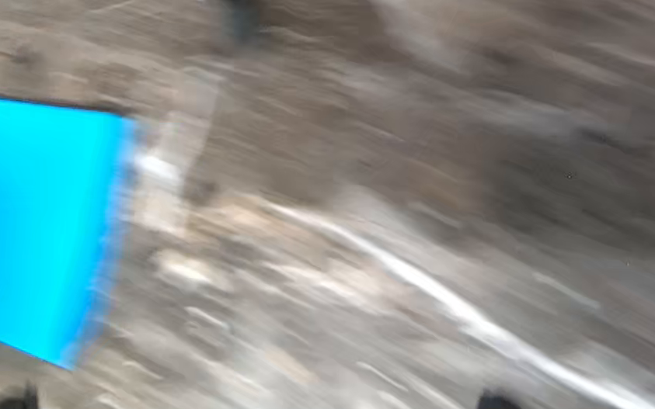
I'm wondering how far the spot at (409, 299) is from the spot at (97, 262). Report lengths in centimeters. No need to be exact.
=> Roughly 14 cm.
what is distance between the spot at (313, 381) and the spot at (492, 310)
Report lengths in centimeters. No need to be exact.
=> Roughly 7 cm.
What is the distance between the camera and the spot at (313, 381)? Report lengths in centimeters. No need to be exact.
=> Roughly 21 cm.
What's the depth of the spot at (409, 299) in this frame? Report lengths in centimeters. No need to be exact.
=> Roughly 20 cm.
